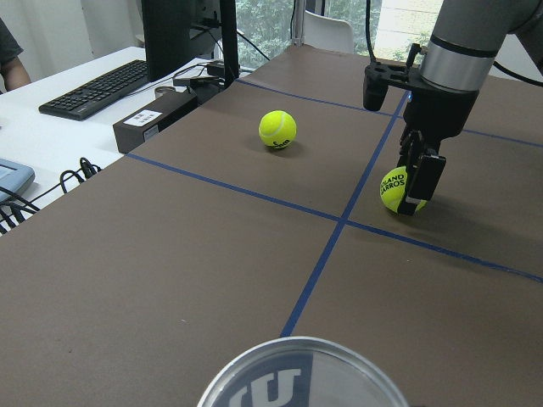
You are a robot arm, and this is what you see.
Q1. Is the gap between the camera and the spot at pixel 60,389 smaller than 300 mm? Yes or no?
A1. No

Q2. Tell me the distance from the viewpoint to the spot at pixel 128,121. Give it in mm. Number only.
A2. 870

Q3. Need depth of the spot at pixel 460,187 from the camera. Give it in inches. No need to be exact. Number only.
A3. 25

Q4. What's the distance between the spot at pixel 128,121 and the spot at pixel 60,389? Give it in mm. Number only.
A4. 632

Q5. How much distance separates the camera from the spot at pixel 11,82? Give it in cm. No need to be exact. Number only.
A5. 144

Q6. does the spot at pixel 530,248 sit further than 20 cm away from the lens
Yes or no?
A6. Yes

